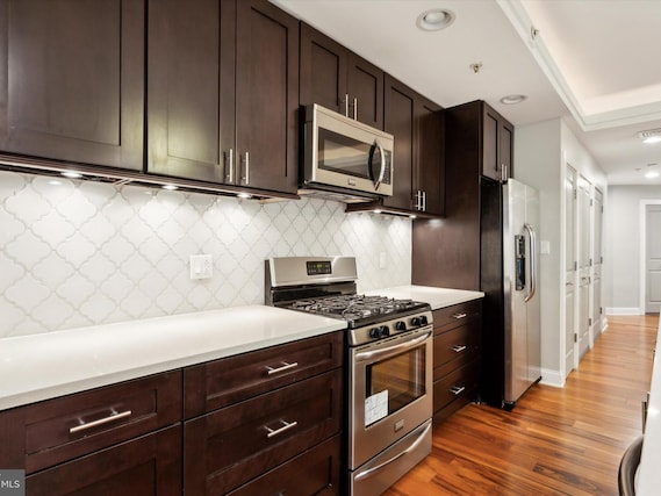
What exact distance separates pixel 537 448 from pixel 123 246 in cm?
263

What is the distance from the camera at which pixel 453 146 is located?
3.27 m

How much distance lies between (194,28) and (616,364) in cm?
501

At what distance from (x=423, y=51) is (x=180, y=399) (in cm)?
227

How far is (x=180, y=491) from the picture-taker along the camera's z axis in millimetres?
1214

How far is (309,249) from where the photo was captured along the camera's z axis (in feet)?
8.22

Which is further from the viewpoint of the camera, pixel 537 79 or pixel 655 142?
pixel 655 142

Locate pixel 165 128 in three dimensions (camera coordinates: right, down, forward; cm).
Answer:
(-64, -46, 148)

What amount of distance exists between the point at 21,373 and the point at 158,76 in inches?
43.5

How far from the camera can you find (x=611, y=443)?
8.36 ft

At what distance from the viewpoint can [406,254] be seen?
3448 mm

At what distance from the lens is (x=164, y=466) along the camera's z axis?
1171 mm

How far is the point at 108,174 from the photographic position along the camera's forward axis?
4.47 feet

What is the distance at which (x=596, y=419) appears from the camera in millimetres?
2882

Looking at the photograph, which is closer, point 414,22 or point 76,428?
point 76,428

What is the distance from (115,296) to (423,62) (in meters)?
2.23

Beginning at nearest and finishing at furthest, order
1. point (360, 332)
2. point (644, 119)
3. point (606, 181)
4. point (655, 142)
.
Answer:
1. point (360, 332)
2. point (644, 119)
3. point (655, 142)
4. point (606, 181)

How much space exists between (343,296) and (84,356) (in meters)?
1.65

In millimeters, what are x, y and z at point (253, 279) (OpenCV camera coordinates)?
(-437, 178, 2190)

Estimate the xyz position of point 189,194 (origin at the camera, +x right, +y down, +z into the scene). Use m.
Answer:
(-0.70, -0.27, 1.90)

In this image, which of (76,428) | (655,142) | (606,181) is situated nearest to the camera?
(76,428)

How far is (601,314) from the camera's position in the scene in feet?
19.3
